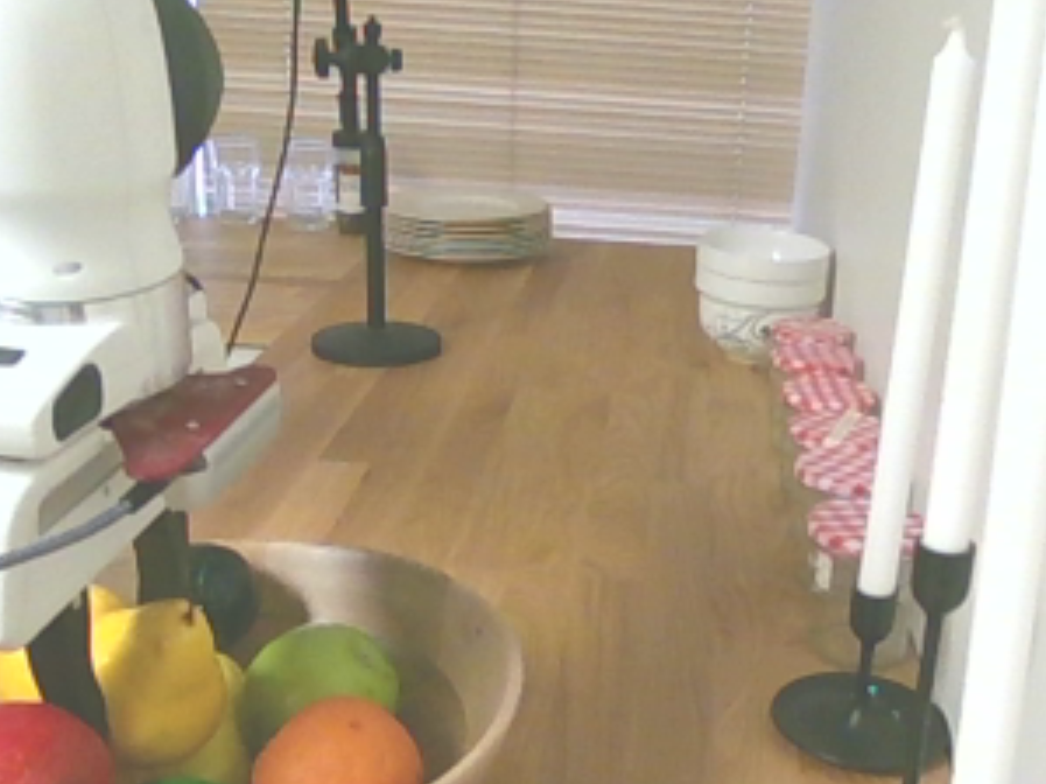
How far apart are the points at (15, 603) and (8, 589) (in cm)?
1.0
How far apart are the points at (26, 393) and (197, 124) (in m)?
0.183
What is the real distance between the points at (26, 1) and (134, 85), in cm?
4.6
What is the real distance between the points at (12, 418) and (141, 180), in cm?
10.2
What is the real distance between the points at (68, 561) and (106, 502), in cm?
3.3
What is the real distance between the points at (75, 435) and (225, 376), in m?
0.142
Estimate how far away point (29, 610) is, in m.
0.526
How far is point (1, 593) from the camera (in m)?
0.502
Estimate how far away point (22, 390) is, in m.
0.494
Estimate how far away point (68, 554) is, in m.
0.547
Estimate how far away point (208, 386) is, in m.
0.645
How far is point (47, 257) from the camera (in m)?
0.508
